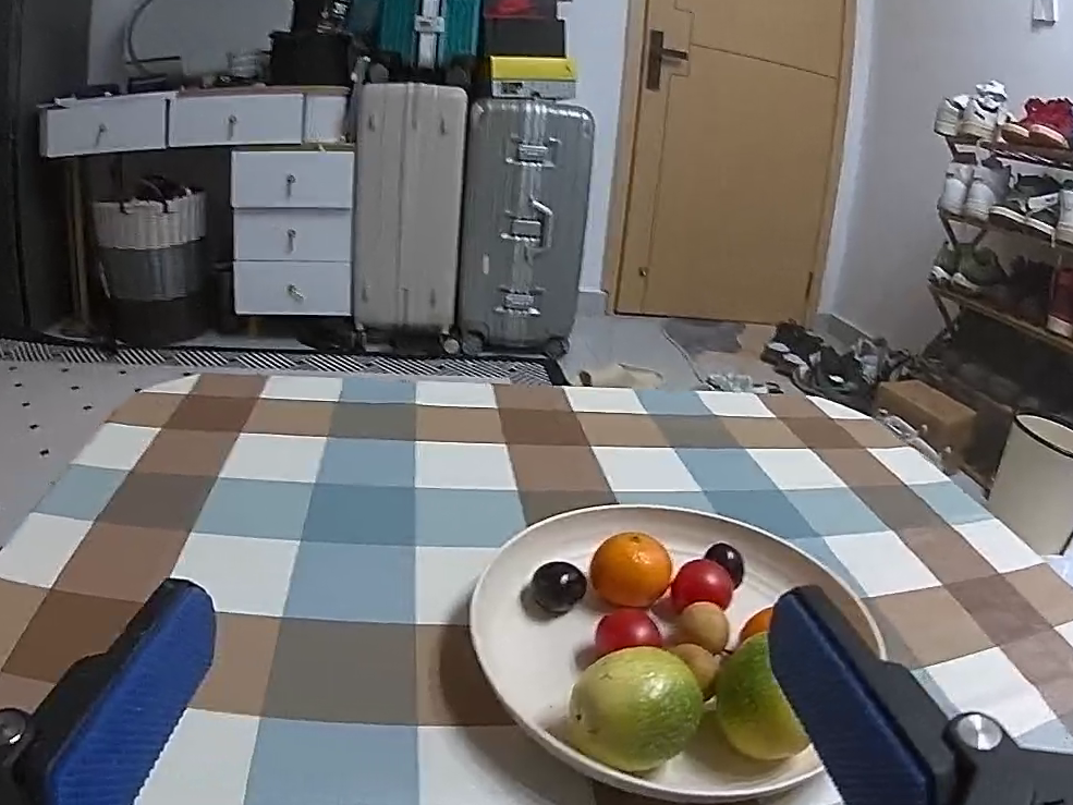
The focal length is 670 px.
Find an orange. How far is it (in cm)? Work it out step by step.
Pixel: (633, 566)
Endpoints: (591, 560), (670, 579)
Size in the image = √((670 − 591)² + (579 − 560)²) = 81 px
Real size ≈ 4.0 cm
Depth = focal length × real size ÷ size in the image = 670 × 4.0 ÷ 81 = 33.1 cm
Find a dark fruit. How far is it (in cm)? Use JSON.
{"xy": [555, 586], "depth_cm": 30.9}
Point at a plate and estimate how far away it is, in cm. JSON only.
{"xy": [531, 655], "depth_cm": 28.7}
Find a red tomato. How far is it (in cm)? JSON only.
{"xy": [700, 582], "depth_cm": 30.9}
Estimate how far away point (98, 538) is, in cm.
33.0
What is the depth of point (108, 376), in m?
1.589
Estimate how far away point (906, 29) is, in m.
1.844
